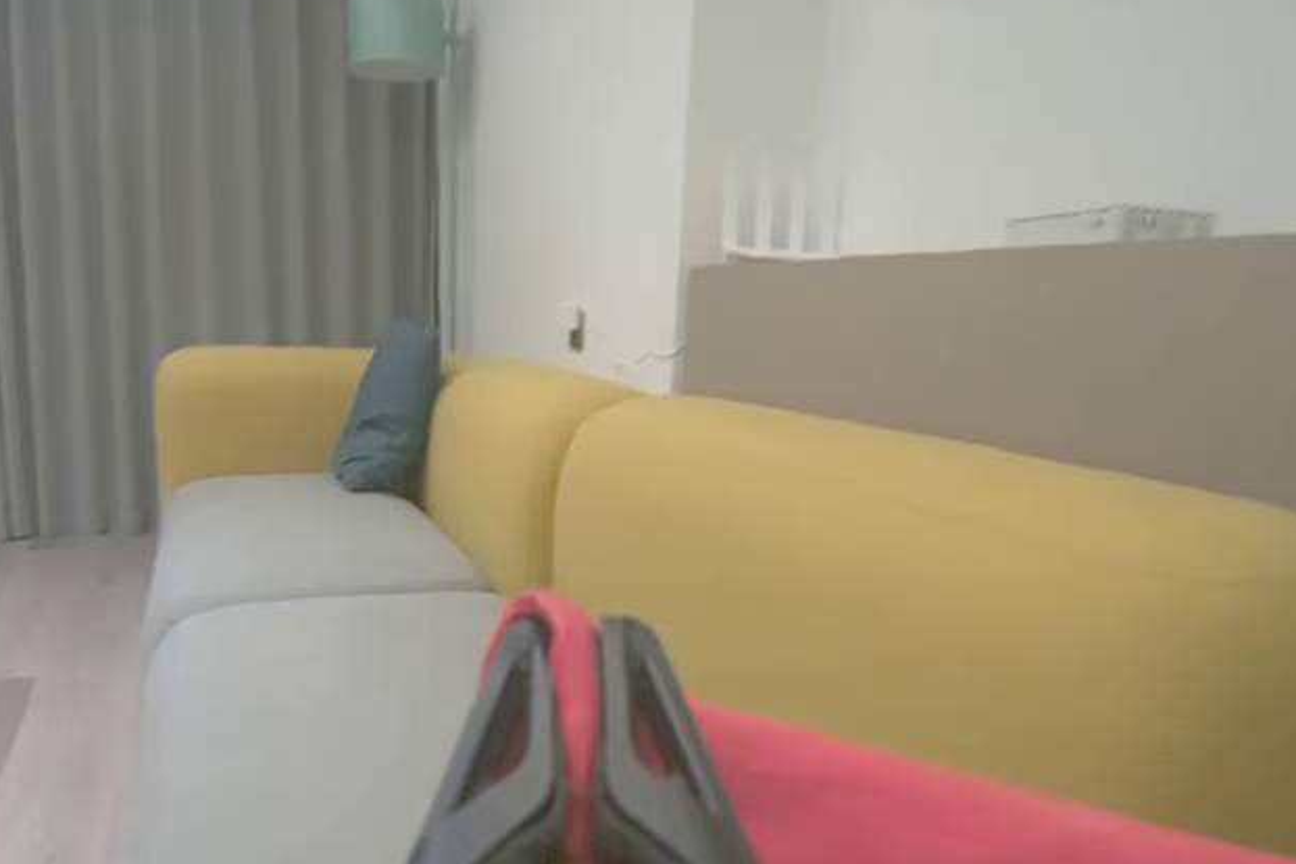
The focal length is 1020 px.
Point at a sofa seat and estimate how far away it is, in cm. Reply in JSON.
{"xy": [263, 534], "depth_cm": 195.3}
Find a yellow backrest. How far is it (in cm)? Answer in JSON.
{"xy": [1105, 638], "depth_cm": 66.9}
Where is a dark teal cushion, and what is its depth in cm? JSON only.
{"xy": [392, 409], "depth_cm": 242.0}
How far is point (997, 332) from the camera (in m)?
1.146
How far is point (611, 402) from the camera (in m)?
1.674
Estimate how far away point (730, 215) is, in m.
1.878
